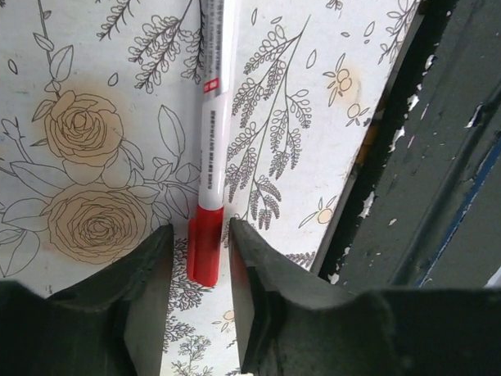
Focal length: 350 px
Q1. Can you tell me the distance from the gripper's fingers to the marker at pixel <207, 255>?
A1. The distance from the fingertips to the marker at pixel <207, 255> is 13 millimeters.

